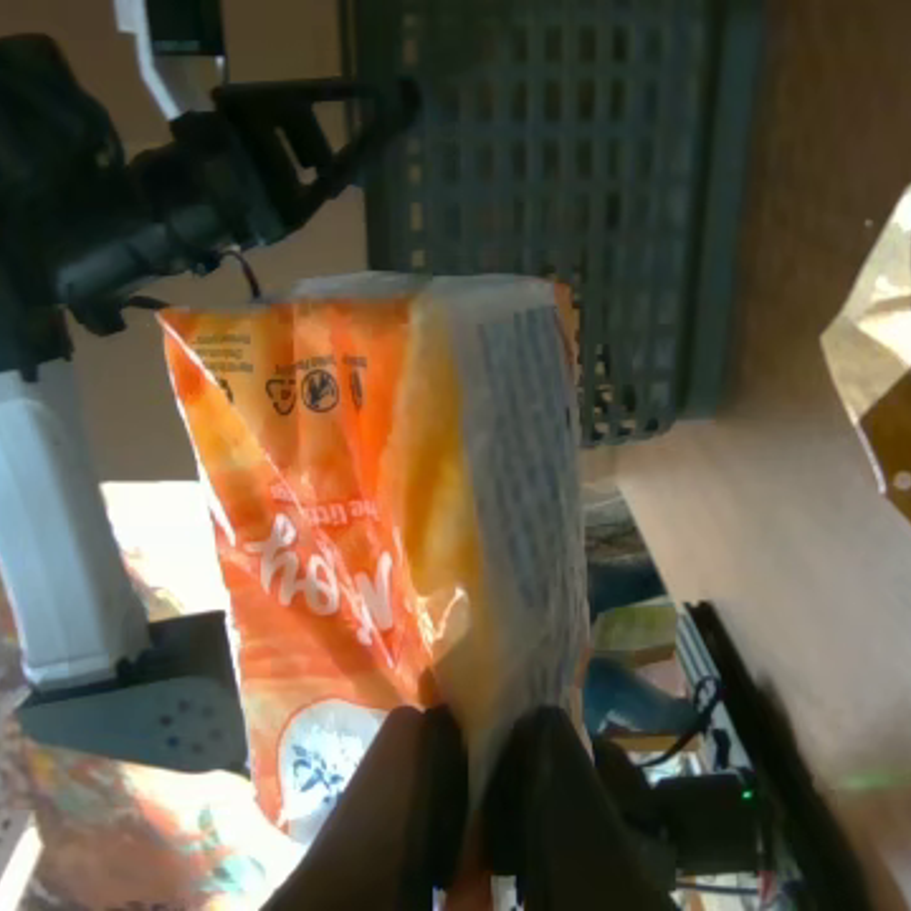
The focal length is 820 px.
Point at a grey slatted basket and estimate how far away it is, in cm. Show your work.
Position in the image: (560, 175)
Endpoints: (368, 222), (737, 222)
Size in pixels = 737 − 368 = 369 px
Actual size ≈ 27.0 cm
Depth = focal length × actual size / size in pixels = 820 × 27.0 / 369 = 60.0 cm
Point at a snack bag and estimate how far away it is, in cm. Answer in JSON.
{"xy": [375, 393], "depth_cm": 9.3}
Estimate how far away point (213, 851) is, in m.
3.376
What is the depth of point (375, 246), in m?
0.559
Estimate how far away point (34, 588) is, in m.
0.449
